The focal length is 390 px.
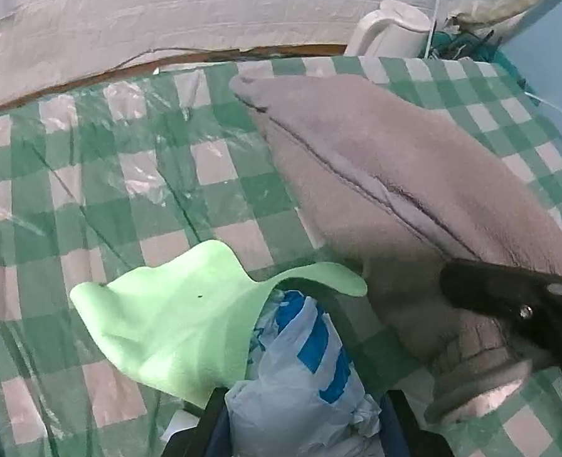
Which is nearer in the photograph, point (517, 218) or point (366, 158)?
point (517, 218)

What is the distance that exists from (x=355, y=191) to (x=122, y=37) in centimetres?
78.3

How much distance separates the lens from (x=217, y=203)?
25.7cm

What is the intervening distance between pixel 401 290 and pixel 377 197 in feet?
0.125

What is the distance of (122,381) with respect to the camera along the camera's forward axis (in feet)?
0.601

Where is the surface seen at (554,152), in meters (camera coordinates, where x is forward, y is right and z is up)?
(0.358, 0.310, 0.104)

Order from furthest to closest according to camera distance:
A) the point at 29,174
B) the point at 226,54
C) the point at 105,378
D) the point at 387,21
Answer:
the point at 226,54 → the point at 387,21 → the point at 29,174 → the point at 105,378

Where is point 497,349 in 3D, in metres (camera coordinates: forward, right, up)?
(0.114, 0.076, -0.040)

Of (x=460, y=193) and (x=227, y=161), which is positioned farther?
(x=227, y=161)

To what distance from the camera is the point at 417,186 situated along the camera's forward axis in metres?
0.142

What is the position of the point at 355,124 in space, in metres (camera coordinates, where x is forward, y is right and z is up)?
(0.162, 0.032, 0.046)

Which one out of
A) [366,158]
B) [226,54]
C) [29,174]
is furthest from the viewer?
[226,54]

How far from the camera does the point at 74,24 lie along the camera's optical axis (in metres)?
0.629

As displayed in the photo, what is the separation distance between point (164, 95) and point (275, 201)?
0.400ft

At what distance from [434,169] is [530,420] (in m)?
0.198

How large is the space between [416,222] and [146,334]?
14.1 centimetres

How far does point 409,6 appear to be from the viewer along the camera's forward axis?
2.398ft

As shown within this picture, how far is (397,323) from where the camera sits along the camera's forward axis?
5.86 inches

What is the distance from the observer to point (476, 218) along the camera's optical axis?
5.15 inches

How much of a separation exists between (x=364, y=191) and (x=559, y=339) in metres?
0.093

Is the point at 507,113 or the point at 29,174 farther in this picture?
the point at 507,113

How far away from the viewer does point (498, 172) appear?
5.39 inches

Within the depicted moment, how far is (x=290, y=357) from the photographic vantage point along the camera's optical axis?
0.101 m
